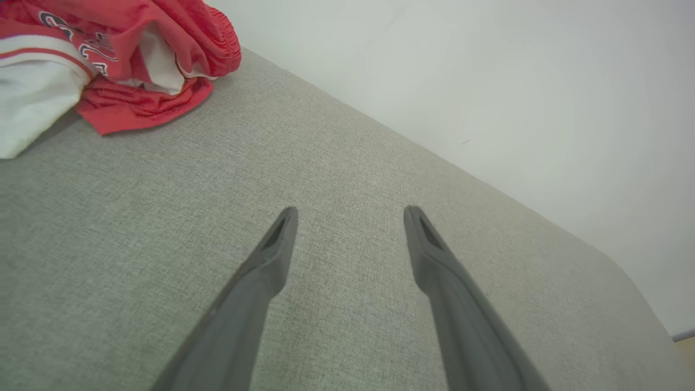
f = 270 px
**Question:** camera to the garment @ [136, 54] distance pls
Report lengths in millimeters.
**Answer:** 176mm

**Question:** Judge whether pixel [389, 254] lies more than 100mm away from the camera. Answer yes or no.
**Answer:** Yes

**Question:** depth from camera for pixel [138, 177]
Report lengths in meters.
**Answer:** 0.182m

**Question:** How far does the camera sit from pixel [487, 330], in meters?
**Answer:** 0.062m

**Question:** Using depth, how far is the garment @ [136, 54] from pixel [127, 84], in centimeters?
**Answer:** 3.4cm

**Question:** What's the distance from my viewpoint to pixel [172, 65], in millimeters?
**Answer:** 210mm

